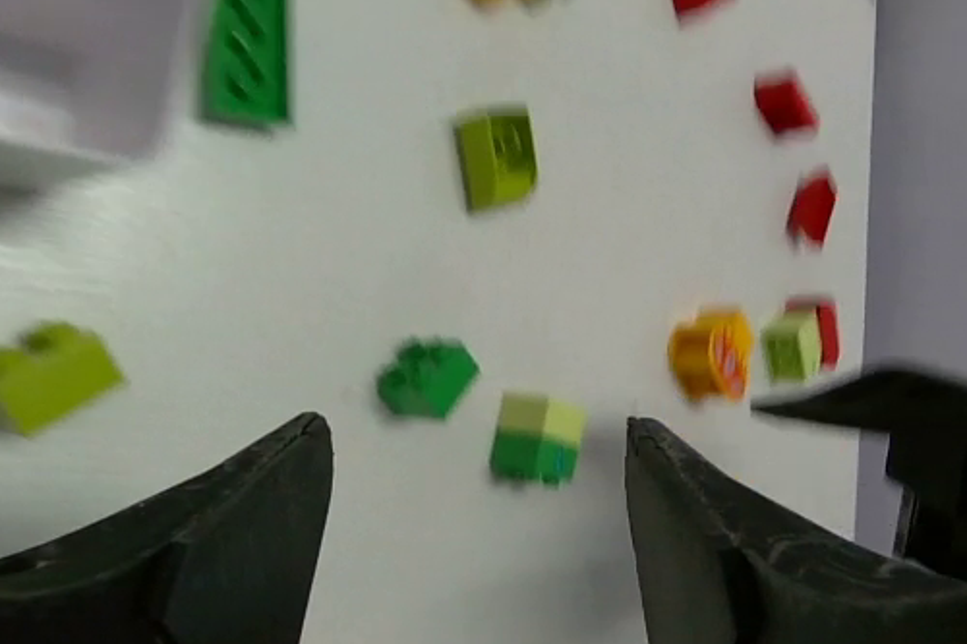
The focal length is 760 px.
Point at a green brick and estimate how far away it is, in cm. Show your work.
Position in the image: (791, 339)
Edges: (791, 314), (791, 380)
Span in pixels = 380 - 314 = 66 px
Physical span ≈ 5.4 cm
Distance from the camera = focal length * physical span / span in pixels = 760 * 5.4 / 66 = 62.2 cm
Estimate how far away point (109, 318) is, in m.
0.256
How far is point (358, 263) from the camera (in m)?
0.330
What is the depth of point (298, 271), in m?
0.309
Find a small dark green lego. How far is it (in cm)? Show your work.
Position in the image: (426, 380)
Edges: (399, 414), (454, 342)
Span in pixels = sqrt((454 - 399)^2 + (414 - 342)^2) = 91 px
Physical span ≈ 4.1 cm
Distance from the camera = focal length * physical span / span in pixels = 760 * 4.1 / 91 = 34.2 cm
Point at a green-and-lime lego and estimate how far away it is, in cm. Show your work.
Position in the image: (494, 138)
Edges: (489, 112), (506, 203)
Span in pixels = sqrt((506 - 489)^2 + (203 - 112)^2) = 93 px
Physical span ≈ 4.4 cm
Distance from the camera = focal length * physical span / span in pixels = 760 * 4.4 / 93 = 36.0 cm
